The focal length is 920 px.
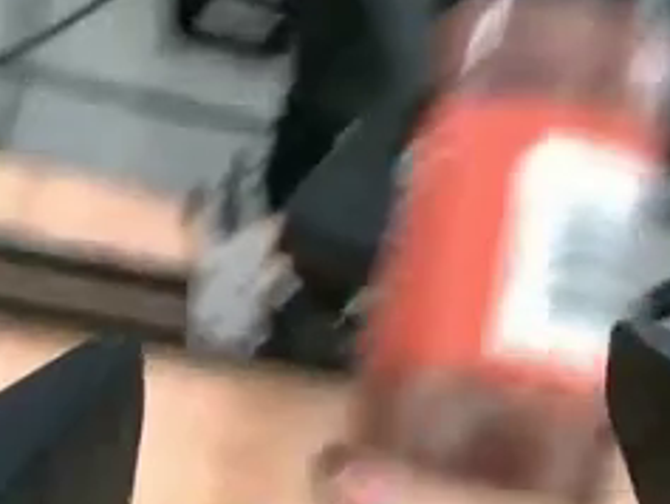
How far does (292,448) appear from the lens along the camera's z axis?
24.95 inches

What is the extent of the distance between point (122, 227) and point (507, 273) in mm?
620

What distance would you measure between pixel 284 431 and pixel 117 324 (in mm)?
140

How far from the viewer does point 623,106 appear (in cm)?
15.6

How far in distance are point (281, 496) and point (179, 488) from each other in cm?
6.7

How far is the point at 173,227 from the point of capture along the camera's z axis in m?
0.761

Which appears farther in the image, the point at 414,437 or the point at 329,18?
the point at 329,18

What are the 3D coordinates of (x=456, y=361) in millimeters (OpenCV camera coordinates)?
(20, 18, 154)

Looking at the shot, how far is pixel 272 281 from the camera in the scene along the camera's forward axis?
70.9 cm

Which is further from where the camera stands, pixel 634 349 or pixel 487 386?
pixel 487 386

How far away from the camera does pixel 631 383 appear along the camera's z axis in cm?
10.5

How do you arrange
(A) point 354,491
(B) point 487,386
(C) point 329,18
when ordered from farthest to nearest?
1. (A) point 354,491
2. (C) point 329,18
3. (B) point 487,386

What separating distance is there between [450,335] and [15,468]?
0.095m

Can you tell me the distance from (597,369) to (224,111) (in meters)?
2.393

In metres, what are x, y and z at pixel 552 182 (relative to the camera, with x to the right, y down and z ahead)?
(0.036, -0.012, 0.155)

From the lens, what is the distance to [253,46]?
0.249 meters

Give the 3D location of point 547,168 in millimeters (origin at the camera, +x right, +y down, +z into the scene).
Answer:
(35, -14, 155)

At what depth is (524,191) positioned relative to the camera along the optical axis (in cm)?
15.5

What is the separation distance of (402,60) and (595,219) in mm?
62

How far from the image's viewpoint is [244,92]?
8.531 feet

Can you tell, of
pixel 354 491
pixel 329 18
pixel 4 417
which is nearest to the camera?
pixel 4 417

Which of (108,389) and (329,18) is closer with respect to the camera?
(108,389)

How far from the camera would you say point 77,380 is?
8.9 centimetres
